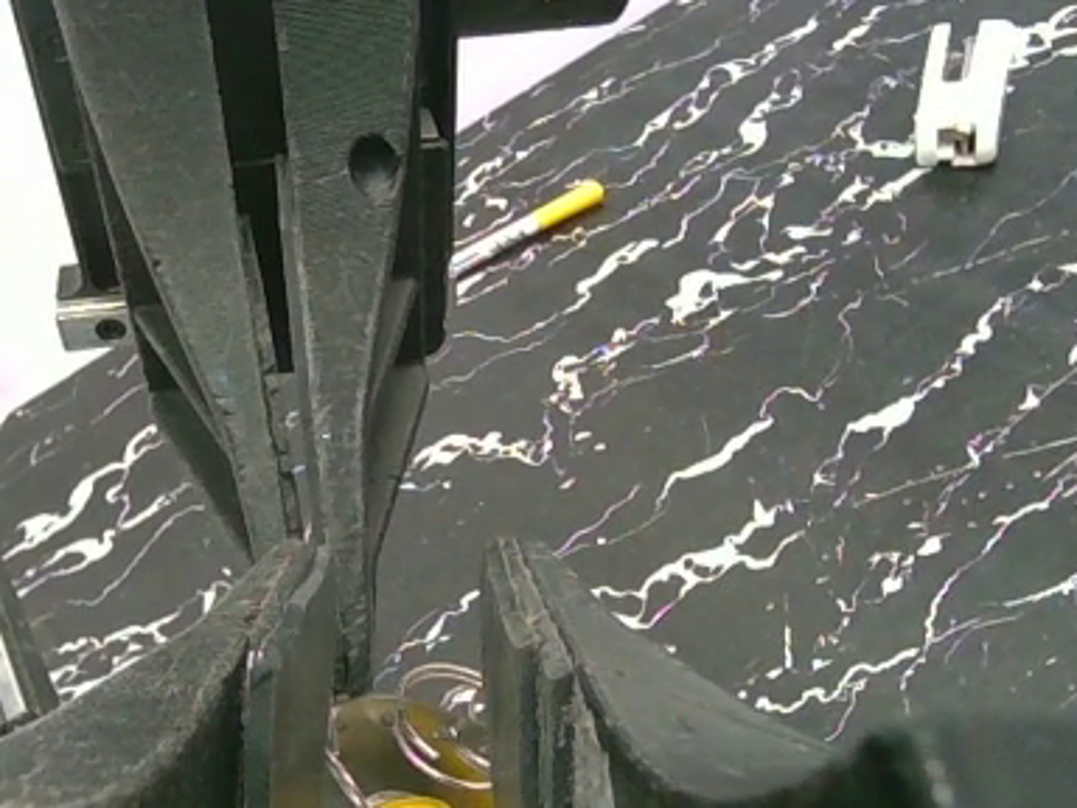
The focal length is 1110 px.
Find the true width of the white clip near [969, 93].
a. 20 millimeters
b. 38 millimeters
b
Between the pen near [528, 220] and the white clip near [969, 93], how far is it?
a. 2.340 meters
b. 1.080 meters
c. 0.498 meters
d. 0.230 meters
d
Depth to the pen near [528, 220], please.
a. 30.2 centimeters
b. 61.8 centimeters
b
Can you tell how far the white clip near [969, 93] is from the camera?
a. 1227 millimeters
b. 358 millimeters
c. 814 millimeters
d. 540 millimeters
d
